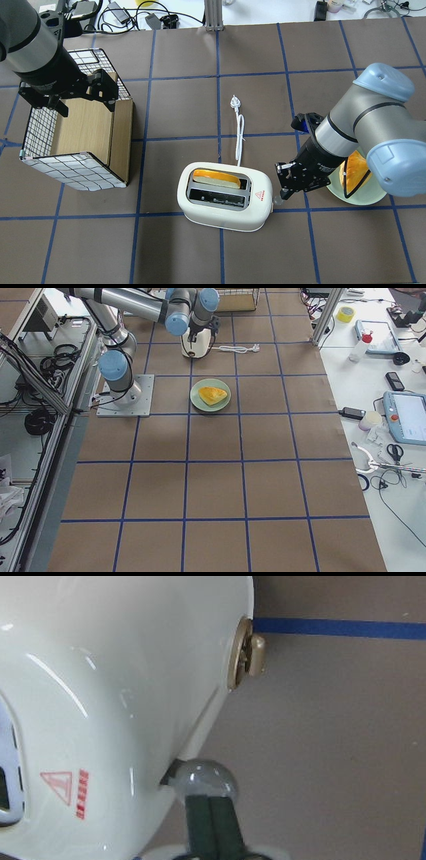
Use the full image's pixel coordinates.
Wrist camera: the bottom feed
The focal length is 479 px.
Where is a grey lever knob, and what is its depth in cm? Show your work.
Pixel: (201, 776)
Edges: (169, 780), (236, 780)
Size in the image = 236 - 169 = 67 px
Actual size ≈ 2.5 cm
Distance = focal length × actual size / size in the image = 479 × 2.5 / 67 = 17.9 cm
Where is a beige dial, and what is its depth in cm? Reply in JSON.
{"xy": [245, 653], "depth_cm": 24.0}
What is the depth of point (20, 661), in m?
0.147
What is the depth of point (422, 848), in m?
0.330
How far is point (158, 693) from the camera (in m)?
0.168
